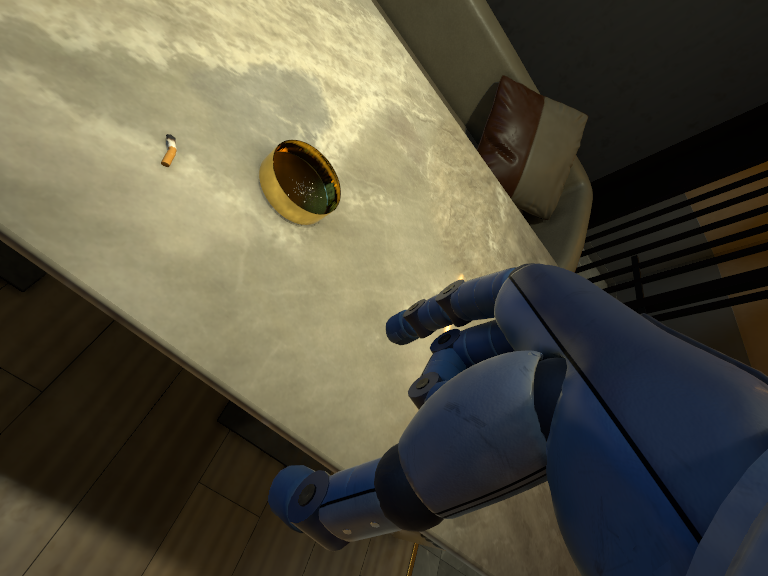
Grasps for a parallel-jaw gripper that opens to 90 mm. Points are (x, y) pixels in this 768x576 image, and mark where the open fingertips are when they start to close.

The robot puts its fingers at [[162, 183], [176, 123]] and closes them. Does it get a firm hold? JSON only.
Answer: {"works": true}

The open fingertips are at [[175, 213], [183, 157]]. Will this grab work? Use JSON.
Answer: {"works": false, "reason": "misses"}

